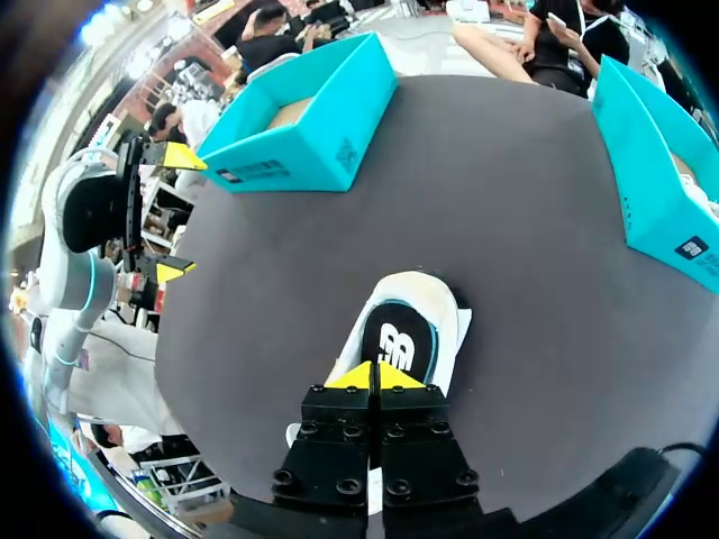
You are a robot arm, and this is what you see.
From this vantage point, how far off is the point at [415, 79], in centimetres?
36.7
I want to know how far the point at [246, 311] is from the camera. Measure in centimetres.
35.3
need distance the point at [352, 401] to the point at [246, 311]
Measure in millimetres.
348
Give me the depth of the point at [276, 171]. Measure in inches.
12.6
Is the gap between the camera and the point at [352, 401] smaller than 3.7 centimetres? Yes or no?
no
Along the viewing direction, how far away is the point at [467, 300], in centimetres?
24.2
